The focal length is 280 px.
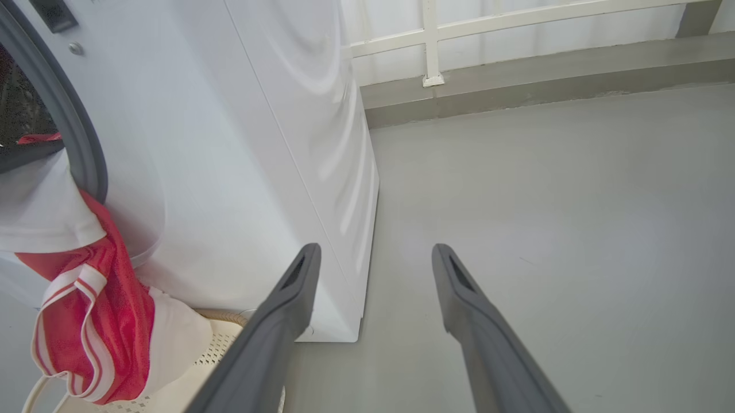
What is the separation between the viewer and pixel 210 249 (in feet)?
0.819

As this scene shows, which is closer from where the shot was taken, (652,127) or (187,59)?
(187,59)

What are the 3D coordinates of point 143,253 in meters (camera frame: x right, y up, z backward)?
(-0.219, -0.024, -0.276)

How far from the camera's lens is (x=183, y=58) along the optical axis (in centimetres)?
14.0

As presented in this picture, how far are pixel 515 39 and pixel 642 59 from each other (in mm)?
316

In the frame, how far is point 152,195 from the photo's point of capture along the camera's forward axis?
0.219 meters

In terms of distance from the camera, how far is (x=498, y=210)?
498 millimetres

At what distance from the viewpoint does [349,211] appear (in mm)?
382

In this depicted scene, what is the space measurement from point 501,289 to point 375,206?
273 mm

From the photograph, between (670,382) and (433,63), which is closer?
(670,382)

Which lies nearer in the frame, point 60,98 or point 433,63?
point 60,98

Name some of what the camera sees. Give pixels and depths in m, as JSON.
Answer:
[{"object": "washing machine", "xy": [258, 144], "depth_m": 0.184}]

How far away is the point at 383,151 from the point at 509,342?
70.5 cm

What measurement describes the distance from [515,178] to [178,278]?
56.4 centimetres

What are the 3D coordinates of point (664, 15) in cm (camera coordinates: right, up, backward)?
(81.5, 58.5, -72.4)

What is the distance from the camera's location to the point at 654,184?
457 millimetres

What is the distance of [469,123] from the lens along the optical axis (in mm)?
735

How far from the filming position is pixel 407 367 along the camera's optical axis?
1.149 feet
